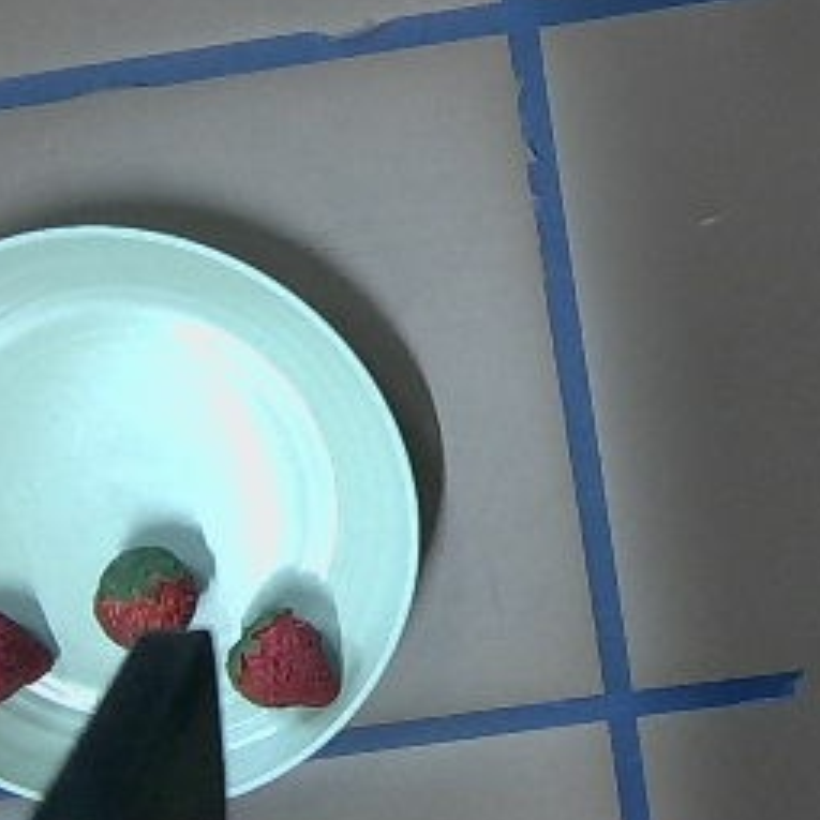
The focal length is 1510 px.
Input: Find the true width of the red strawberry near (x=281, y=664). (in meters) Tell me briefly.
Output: About 0.035 meters, judging by the image.
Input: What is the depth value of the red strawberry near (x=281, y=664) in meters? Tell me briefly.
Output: 0.478 meters from the camera.
